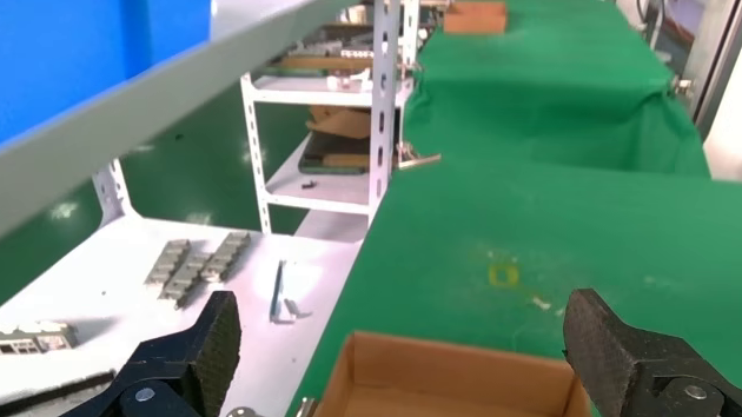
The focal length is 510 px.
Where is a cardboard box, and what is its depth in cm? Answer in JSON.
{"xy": [476, 18], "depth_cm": 148.9}
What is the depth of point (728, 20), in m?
1.479
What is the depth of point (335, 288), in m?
0.728
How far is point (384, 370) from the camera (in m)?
0.422
